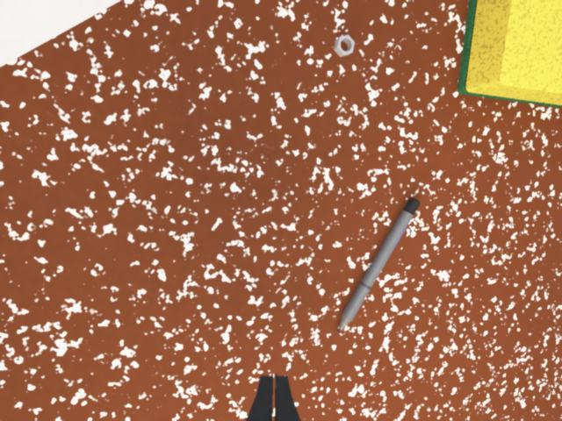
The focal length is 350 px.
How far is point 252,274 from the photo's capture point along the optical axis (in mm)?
206

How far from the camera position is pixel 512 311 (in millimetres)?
270

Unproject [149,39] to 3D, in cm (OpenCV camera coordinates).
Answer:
(-6.5, -8.5, 17.1)

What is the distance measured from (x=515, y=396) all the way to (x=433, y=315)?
0.121m

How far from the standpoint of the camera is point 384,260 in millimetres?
221

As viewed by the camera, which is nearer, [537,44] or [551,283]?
[537,44]

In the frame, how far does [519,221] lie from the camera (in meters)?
0.257

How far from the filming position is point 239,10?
180mm

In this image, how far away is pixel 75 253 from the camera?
0.583 ft

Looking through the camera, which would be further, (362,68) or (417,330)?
(417,330)

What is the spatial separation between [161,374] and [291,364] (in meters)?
0.079

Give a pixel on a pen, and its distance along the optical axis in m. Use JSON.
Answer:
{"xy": [378, 262], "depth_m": 0.221}

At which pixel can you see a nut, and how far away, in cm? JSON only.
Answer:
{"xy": [349, 43], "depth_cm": 19.7}

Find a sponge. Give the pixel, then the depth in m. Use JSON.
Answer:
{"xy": [513, 51], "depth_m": 0.190}

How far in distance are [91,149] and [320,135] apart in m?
0.123

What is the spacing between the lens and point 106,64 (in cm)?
16.8

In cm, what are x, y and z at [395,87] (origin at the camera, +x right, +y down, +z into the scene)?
(7.0, -7.6, 21.2)

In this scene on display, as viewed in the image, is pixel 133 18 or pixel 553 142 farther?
pixel 553 142

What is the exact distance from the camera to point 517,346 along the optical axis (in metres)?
0.278

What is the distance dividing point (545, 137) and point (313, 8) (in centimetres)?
19.3
